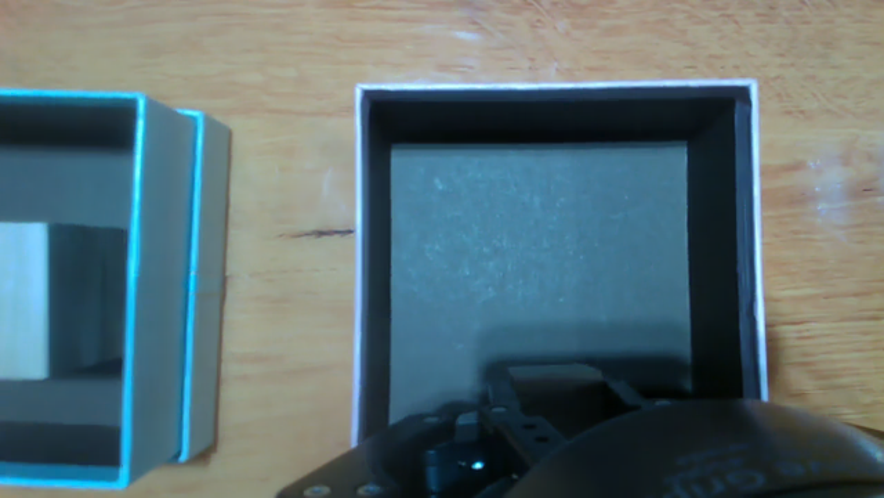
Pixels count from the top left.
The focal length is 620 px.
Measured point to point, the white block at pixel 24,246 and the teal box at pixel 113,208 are 6.5 centimeters apart.
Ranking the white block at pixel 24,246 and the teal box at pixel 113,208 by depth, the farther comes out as the teal box.
